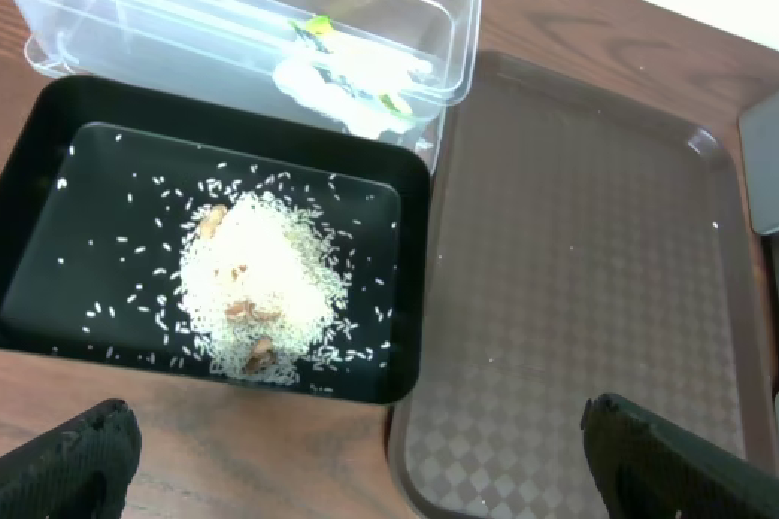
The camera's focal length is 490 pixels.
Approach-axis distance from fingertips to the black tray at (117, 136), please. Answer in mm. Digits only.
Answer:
286
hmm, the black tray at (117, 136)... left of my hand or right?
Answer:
left
